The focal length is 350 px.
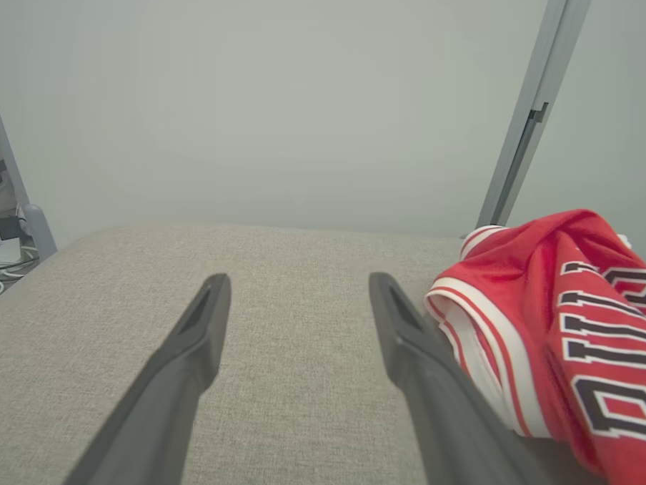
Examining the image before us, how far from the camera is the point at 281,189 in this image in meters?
0.72

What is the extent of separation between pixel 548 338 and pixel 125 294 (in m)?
0.32

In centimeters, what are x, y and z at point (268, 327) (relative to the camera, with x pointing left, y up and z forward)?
(4.3, -6.7, 27.0)

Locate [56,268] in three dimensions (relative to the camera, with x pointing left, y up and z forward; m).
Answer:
(0.280, -0.027, 0.352)

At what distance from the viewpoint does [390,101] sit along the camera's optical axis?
63.8 centimetres

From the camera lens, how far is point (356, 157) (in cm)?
68.6

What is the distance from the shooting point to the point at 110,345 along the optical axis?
0.25m

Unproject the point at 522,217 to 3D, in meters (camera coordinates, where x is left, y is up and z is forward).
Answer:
(-0.415, 0.052, 0.749)

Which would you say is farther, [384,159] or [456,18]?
[384,159]

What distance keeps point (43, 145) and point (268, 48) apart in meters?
0.49

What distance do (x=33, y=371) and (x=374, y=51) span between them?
0.62 m

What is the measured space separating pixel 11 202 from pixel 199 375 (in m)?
1.69

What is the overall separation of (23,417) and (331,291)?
9.29 inches

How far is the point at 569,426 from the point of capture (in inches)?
6.75

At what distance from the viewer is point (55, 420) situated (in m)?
0.20

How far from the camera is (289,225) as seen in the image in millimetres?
753

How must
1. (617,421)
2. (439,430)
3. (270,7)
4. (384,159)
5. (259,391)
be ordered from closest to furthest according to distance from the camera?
(439,430) → (617,421) → (259,391) → (270,7) → (384,159)

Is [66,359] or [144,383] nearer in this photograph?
[144,383]

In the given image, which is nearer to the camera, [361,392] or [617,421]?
[617,421]

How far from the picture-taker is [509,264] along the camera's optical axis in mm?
254

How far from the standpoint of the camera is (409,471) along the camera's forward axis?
18.3 centimetres

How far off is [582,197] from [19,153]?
114.9cm

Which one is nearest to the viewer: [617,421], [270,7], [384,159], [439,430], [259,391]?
[439,430]
